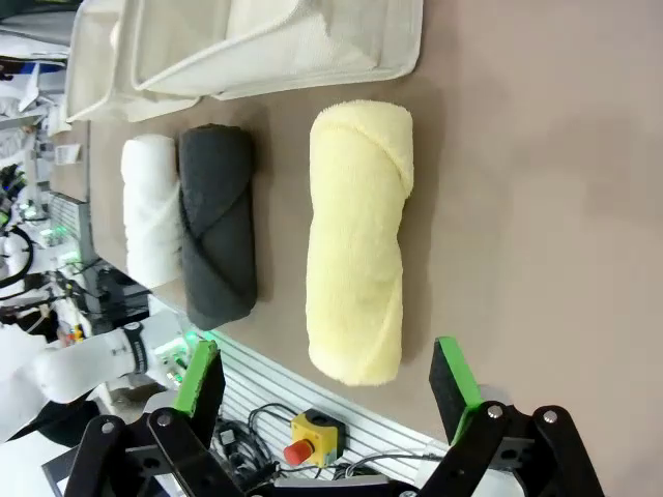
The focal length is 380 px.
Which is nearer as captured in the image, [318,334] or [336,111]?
[336,111]

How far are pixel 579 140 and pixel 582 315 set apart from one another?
0.123 meters

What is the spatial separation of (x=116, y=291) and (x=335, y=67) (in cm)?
191.1

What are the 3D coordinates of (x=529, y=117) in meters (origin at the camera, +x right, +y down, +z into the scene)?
(0.139, -0.098, 0.228)

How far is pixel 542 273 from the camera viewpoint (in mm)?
243

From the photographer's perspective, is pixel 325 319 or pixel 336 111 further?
pixel 325 319

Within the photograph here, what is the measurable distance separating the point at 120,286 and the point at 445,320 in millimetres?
1920

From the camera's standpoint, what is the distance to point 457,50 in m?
0.248

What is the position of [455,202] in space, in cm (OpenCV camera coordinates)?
(9.4, -4.1, 27.6)

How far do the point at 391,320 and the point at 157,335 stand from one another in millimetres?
739

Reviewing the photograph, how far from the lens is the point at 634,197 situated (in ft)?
0.627

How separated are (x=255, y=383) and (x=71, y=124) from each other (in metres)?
1.655

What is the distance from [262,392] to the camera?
73.2 centimetres

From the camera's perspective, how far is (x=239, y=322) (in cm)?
47.5

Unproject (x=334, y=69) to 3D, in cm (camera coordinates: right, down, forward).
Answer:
(0.1, -14.8, 27.4)

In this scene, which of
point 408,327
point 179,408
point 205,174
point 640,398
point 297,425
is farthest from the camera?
point 297,425

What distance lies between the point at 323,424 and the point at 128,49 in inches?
24.58

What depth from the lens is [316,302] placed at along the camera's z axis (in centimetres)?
28.0

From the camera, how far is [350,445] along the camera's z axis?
0.602m

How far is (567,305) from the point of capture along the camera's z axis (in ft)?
0.767

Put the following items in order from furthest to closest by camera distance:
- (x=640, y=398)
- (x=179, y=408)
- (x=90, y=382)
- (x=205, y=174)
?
1. (x=90, y=382)
2. (x=205, y=174)
3. (x=640, y=398)
4. (x=179, y=408)

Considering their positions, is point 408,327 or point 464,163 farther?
point 408,327

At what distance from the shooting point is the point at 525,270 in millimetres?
250
